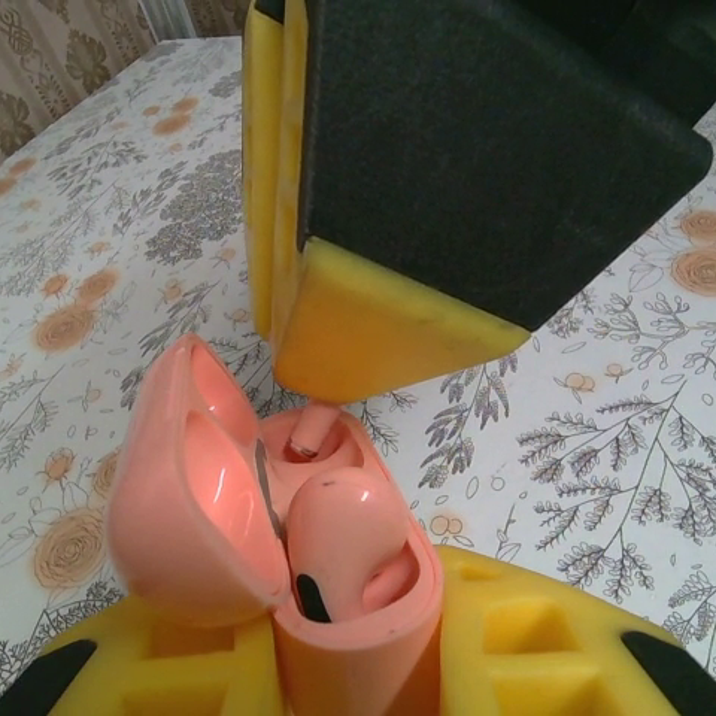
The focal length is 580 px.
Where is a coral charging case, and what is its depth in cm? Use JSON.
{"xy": [205, 481], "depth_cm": 6.9}
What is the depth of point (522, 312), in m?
0.080
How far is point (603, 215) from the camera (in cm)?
7.6
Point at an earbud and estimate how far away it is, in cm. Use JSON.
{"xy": [348, 521], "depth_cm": 6.7}
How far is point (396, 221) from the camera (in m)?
0.070
